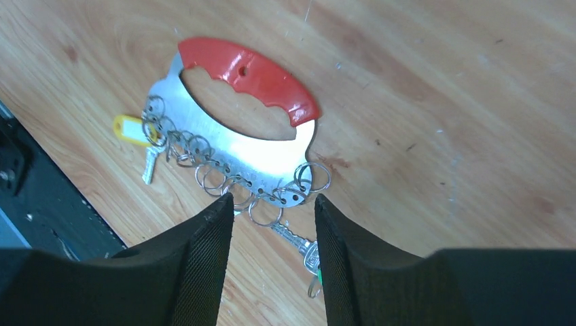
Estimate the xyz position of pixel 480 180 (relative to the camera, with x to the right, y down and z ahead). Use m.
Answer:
(0.106, 0.011, 0.157)

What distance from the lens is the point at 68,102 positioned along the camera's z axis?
28.1 centimetres

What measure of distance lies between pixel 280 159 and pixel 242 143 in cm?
3.1

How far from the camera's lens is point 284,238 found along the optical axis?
212 millimetres

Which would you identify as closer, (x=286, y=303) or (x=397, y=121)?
(x=397, y=121)

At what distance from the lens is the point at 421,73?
0.160 m

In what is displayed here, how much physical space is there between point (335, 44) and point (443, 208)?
0.115 m

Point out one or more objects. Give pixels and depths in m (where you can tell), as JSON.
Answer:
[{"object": "yellow-tagged key", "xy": [130, 129], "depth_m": 0.248}, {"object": "keyring", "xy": [259, 155]}, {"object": "green-tagged key", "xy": [298, 241], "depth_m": 0.207}]

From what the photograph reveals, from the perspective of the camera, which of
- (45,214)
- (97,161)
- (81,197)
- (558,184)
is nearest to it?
(558,184)

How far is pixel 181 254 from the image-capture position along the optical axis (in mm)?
73

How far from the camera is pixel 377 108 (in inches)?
6.77

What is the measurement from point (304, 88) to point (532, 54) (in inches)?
4.60

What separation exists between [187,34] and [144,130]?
87 mm

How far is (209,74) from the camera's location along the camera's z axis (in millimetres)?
209

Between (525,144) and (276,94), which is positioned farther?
(276,94)

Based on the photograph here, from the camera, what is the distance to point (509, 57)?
0.470 ft

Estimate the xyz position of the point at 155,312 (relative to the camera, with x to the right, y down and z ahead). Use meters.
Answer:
(-0.026, 0.030, 0.059)

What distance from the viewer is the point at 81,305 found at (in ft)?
0.132
